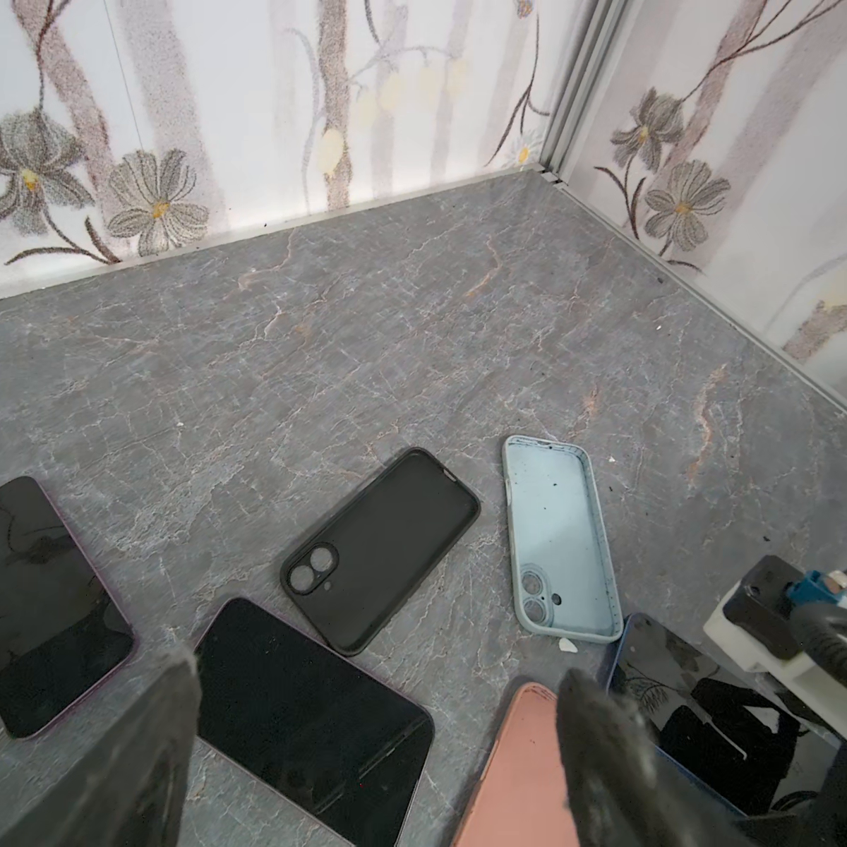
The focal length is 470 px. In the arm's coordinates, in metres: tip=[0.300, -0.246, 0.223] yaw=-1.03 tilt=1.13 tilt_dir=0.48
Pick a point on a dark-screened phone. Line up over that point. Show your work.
Dark-screened phone: at (314, 726)
Going straight down, the gripper lands at: (320, 768)
Error right in the picture ≈ -0.005 m
Error up in the picture ≈ 0.019 m
Picture right, in the arm's axes = (cos(yaw), sin(yaw)) = (cos(-1.03), sin(-1.03)) = (0.515, -0.857)
Picture up, in the arm's axes = (-sin(yaw), cos(yaw)) = (0.857, 0.515)
Move = error right · picture right + error up · picture up = -0.005 · (0.515, -0.857) + 0.019 · (0.857, 0.515) = (0.014, 0.014) m
Goal = tip + move = (0.300, -0.246) + (0.014, 0.014) = (0.314, -0.232) m
Distance to move = √(0.014² + 0.014²) = 0.01980 m
Lined up already (within 0.02 m)? 0.01980 < 0.02, so yes
